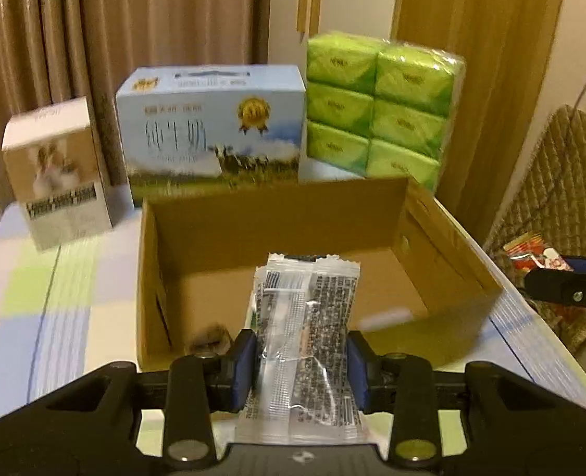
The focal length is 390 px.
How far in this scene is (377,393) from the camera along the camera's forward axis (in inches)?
3.70

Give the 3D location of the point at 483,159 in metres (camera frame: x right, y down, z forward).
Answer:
(0.490, -0.206, 0.902)

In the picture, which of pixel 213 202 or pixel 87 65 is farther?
pixel 87 65

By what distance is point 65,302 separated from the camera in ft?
1.443

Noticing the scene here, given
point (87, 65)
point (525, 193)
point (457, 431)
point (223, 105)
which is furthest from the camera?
point (87, 65)

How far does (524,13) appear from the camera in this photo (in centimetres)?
65.6

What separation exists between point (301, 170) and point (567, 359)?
551 millimetres

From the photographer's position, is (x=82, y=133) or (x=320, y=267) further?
(x=82, y=133)

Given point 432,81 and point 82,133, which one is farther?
point 432,81

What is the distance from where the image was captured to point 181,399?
7.7 cm

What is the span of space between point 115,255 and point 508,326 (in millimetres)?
552

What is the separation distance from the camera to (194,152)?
54.7 centimetres

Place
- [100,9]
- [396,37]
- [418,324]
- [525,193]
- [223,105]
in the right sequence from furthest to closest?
[100,9] → [525,193] → [396,37] → [223,105] → [418,324]

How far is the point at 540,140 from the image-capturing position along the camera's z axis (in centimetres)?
78.9

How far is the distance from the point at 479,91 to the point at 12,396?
3.266 feet

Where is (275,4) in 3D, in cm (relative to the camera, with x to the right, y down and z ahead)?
(-6.3, -78.9, 114.1)

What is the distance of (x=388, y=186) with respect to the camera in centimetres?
47.8

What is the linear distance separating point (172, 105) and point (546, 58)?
89.0 centimetres

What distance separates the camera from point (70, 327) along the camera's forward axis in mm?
413

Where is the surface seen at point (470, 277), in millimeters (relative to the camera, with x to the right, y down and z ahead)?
(187, 41, 379)

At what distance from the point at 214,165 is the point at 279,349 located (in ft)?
1.527

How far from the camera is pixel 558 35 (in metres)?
0.706

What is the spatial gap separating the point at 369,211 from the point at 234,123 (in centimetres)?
22.3
